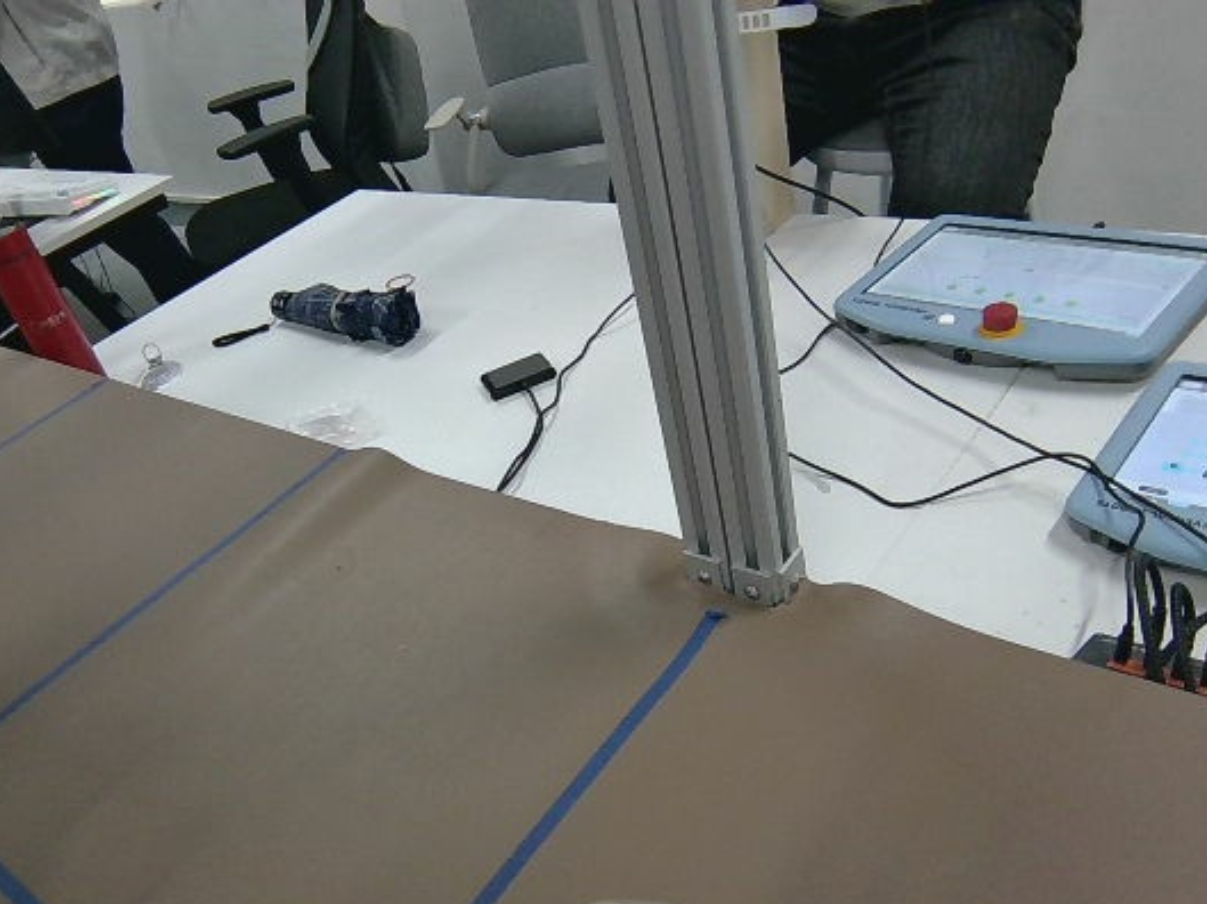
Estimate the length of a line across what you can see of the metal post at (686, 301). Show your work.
Physical size ≈ 6.2 cm
Endpoints: (640, 307), (765, 291)
Size in the image = √((765 − 640)² + (307 − 291)²) = 126 px
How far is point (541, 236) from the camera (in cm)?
142.8
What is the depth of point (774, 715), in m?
0.56
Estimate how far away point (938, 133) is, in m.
1.25
